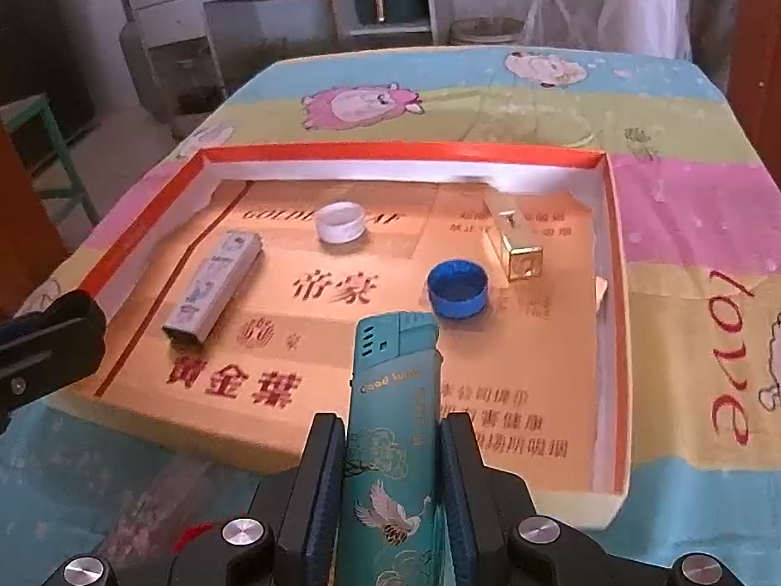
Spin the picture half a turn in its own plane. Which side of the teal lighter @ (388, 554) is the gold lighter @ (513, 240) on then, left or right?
Left
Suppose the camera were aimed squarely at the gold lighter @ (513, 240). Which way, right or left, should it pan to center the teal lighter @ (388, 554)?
Left
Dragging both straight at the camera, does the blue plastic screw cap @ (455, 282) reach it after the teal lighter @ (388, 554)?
Yes
